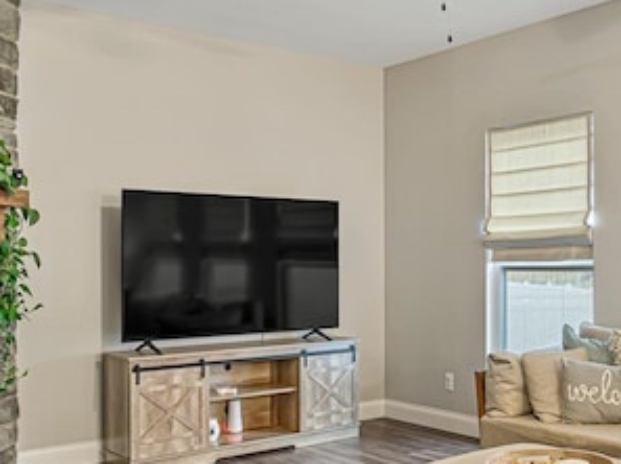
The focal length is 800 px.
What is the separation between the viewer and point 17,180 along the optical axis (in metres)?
4.60

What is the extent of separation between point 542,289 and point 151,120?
2867mm

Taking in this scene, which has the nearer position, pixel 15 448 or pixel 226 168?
pixel 15 448

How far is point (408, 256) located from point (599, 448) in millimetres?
2991

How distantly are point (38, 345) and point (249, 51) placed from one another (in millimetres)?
2494

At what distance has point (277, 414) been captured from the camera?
5.73 meters

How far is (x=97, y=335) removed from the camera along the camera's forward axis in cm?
530

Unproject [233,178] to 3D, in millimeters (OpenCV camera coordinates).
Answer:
(-533, -377, 5865)

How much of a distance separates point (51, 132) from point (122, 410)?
5.76ft

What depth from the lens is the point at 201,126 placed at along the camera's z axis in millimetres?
5755

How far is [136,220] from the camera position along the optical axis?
517 cm

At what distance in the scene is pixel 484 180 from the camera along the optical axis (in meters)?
5.67

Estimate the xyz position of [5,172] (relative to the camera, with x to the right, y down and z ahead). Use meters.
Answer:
(-1.57, -0.31, 4.49)

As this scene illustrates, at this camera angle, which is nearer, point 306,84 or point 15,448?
point 15,448

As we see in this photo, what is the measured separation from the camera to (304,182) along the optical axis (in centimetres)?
620

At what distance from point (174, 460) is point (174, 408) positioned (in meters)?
0.32

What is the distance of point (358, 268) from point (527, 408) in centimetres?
256

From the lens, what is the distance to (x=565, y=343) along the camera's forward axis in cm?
429

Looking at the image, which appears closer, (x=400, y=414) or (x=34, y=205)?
(x=34, y=205)

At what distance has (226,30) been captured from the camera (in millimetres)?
5656

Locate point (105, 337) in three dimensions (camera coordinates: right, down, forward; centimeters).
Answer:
(-129, 68, 533)
